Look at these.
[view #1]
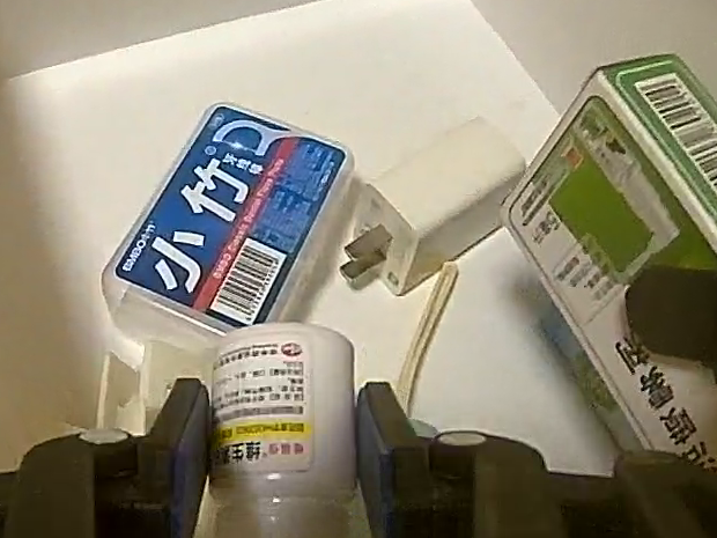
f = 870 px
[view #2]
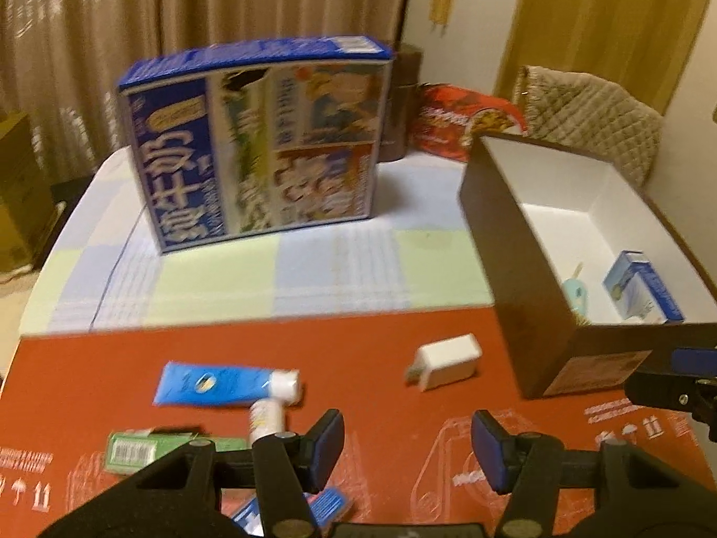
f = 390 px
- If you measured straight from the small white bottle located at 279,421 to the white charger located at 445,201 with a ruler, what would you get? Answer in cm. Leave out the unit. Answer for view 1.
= 14.2
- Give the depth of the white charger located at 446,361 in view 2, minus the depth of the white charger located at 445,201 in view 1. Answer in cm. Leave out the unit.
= 6.8
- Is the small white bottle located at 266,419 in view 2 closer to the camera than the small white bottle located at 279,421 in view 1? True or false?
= false
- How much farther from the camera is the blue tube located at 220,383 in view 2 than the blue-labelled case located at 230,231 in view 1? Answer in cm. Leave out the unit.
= 5.2
